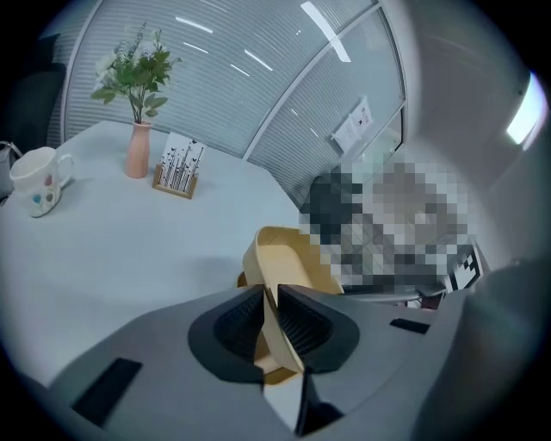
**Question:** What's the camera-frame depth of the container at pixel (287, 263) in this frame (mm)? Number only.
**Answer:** 179

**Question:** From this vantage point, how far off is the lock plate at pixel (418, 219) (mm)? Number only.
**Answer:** lock plate not visible

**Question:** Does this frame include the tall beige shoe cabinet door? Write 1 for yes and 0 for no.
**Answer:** 0

